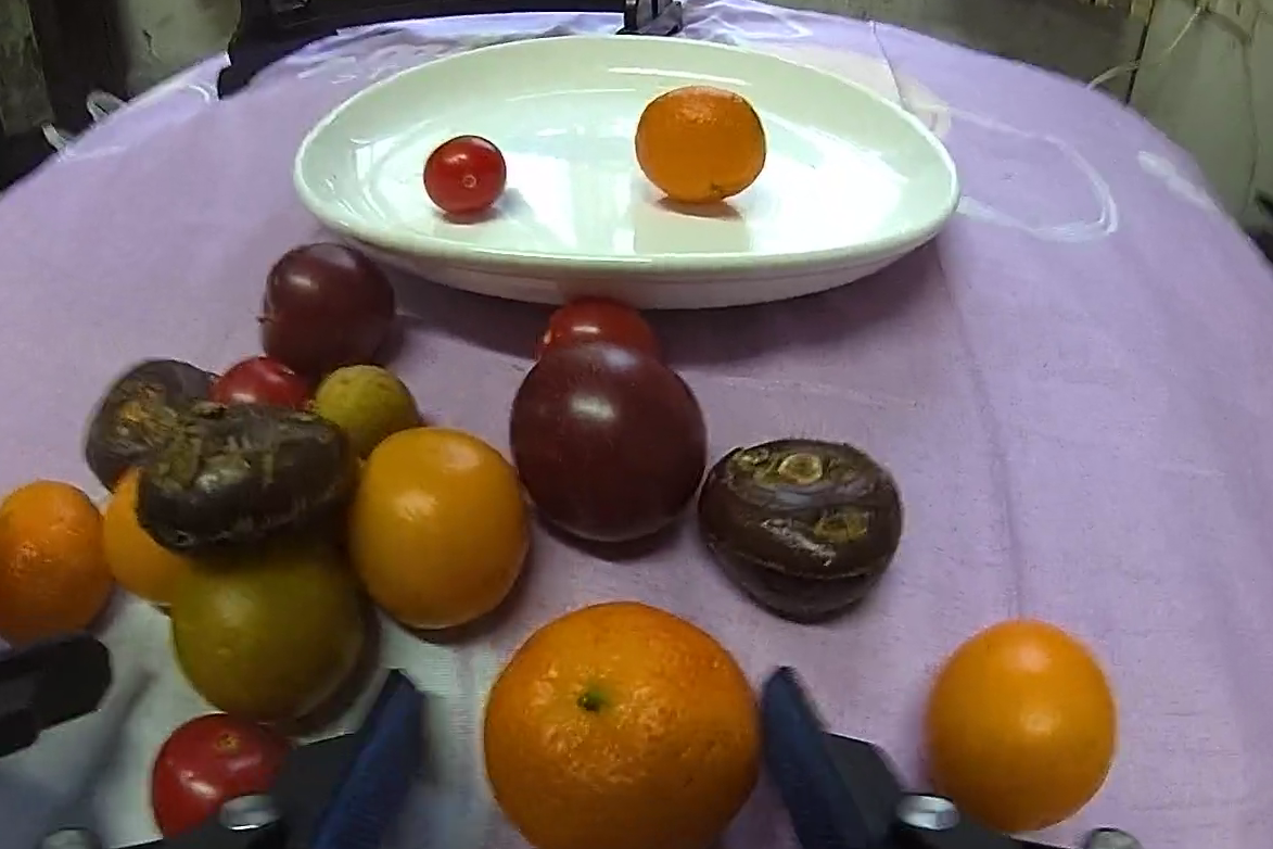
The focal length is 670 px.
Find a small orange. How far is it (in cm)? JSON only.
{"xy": [621, 723], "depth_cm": 9.0}
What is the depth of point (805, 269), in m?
0.157
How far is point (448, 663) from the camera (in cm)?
13.1
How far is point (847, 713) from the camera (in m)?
0.121
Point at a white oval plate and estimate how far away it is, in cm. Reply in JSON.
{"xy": [856, 185], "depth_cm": 23.6}
